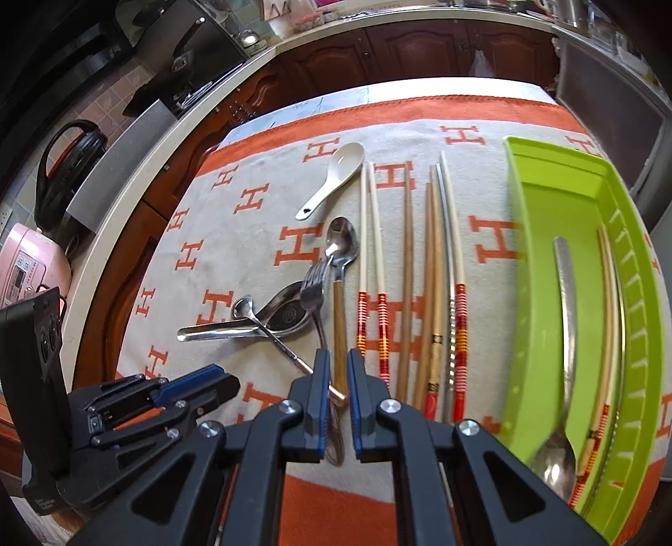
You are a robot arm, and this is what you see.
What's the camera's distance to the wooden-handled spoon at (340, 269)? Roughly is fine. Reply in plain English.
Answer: It's roughly 8 in from the lens.
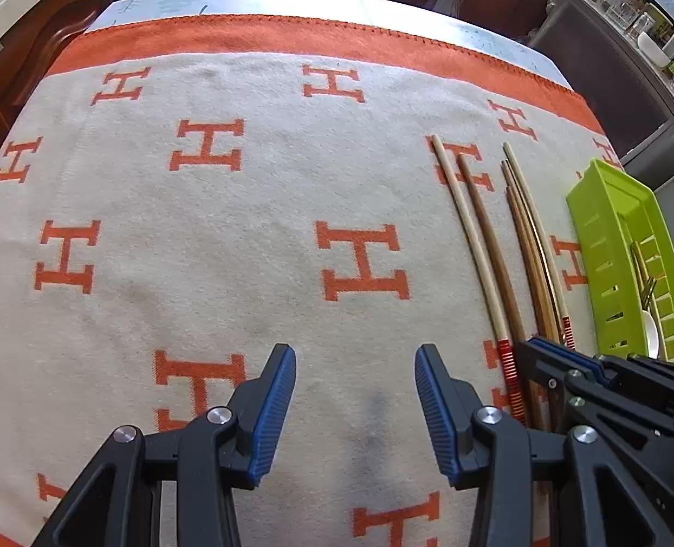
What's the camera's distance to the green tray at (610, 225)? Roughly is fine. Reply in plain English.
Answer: It's roughly 7 in from the lens.
